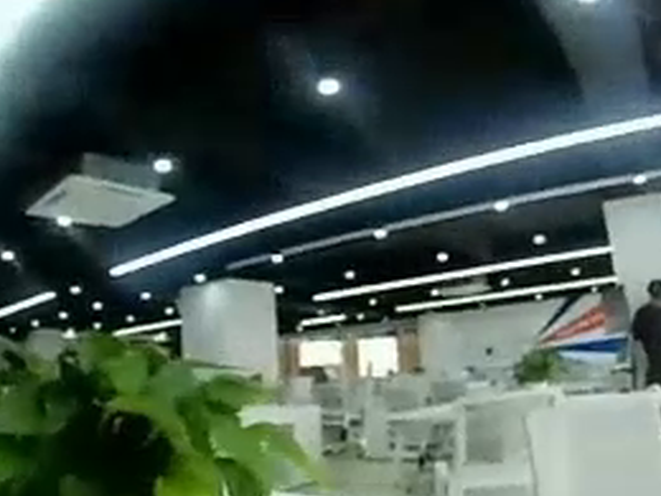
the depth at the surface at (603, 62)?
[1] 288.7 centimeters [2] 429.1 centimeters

1

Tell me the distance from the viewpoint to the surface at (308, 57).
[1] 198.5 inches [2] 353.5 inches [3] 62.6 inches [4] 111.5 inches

4

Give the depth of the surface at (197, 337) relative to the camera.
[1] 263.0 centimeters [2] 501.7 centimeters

2

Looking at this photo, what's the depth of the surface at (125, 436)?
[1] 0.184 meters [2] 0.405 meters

2

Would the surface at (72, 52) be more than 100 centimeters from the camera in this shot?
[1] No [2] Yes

2

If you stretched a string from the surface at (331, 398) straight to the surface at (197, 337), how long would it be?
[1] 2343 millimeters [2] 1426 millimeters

2

